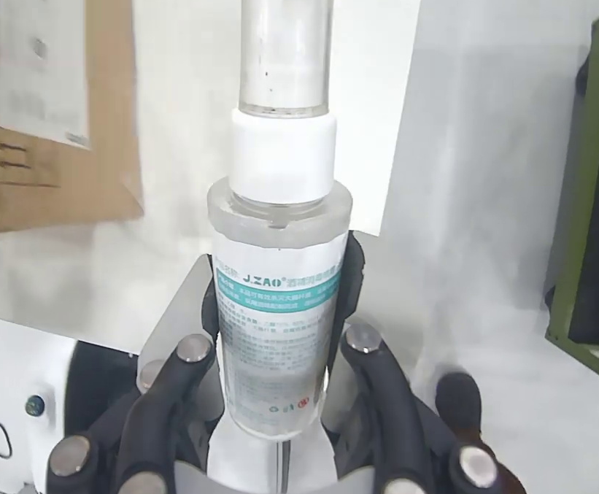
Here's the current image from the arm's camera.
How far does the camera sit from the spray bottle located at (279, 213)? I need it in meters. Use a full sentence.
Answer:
Along the camera's viewing axis, the spray bottle located at (279, 213) is 0.085 m out.
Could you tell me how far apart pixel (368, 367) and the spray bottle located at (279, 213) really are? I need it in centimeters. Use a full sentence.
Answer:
The segment joining pixel (368, 367) and the spray bottle located at (279, 213) has a length of 4.2 cm.
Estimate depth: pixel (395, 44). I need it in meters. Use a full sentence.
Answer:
In camera coordinates, pixel (395, 44) has a depth of 0.279 m.
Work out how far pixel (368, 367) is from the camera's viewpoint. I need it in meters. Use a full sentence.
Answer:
Relative to the camera, pixel (368, 367) sits at a depth of 0.079 m.
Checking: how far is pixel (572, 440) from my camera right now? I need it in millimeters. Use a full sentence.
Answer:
Seen from the camera, pixel (572, 440) lies at a depth of 874 mm.
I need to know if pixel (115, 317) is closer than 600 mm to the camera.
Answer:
Yep
